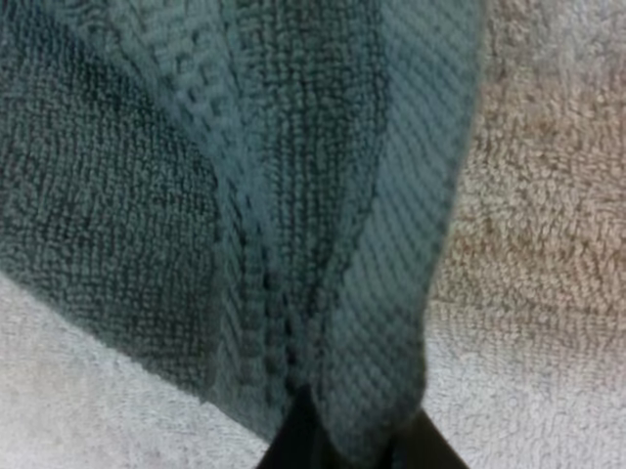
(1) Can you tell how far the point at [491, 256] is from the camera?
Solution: 154 millimeters
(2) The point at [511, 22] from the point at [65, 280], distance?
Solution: 119 millimeters
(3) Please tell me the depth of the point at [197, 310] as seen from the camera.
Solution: 142 millimeters
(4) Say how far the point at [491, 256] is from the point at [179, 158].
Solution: 82 millimeters
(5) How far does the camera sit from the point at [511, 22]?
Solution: 131 millimeters
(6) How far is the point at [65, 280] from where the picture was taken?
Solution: 146 millimeters
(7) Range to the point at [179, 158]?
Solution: 144 millimeters
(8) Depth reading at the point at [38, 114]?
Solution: 149 millimeters
